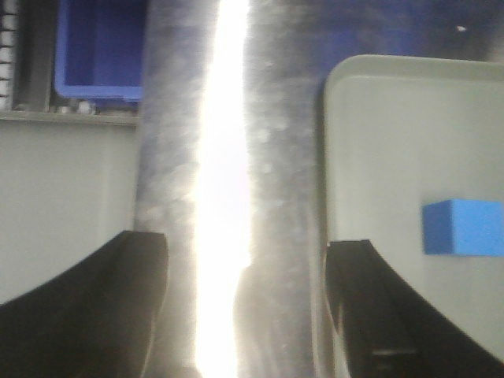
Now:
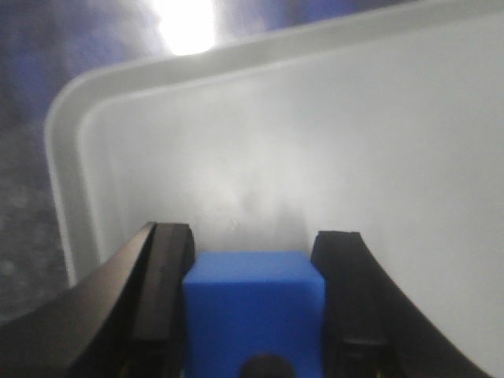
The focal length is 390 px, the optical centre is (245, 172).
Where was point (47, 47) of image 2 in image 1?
[317, 28]
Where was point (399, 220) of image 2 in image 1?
out of view
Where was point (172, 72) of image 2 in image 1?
[413, 64]
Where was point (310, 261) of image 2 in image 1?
on the gripper
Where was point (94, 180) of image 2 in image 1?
[339, 125]
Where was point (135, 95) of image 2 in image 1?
[378, 74]
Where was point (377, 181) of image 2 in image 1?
out of view
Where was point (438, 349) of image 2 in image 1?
on the gripper
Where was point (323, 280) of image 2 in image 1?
on the gripper
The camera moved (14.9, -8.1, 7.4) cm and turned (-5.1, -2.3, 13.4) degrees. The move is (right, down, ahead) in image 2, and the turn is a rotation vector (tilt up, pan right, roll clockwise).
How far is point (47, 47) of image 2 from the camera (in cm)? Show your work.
Match in image 1: (317, 28)
Lens distortion: small
Corrected for the turn = (317, 28) rotated by (5.1, 2.3, -13.4) degrees = (295, -29)
Shift in x = 295 - 47 = 248 px
Pixels from centre = 295 - 245 = 50 px
Depth = (focal length × move right - pixels from centre × move ahead) / shift = (390 × 14.9 - 50 × 7.4) / 248 = (5811 - 370) / 248 = 5441 / 248 = 21.9 cm
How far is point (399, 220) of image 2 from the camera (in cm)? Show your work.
Match in image 1: out of view, so can't triangulate
Depth ≈ 19.8 cm
